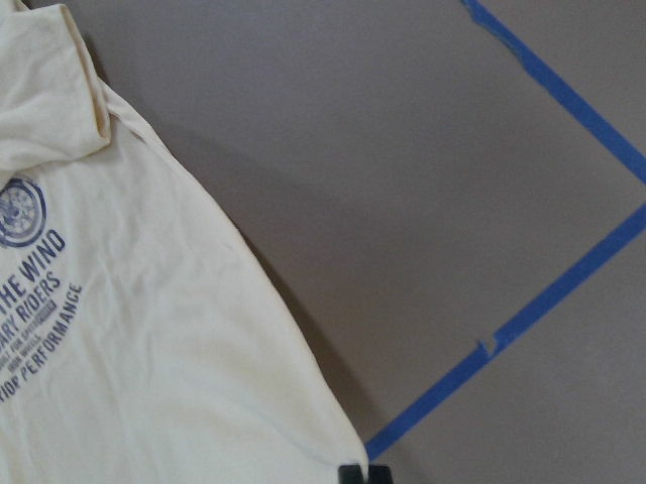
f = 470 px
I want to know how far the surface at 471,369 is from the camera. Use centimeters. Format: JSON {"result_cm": 26.8}
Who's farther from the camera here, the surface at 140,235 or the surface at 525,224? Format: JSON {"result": "surface at 140,235"}
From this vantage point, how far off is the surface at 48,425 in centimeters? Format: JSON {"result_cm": 32.3}
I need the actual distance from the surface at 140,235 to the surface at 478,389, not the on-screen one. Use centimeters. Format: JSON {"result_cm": 23.1}
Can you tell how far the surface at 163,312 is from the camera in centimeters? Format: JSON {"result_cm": 30.0}
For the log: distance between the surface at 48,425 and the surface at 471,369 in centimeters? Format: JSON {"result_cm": 28.7}
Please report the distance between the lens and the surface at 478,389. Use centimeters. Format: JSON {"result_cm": 26.7}
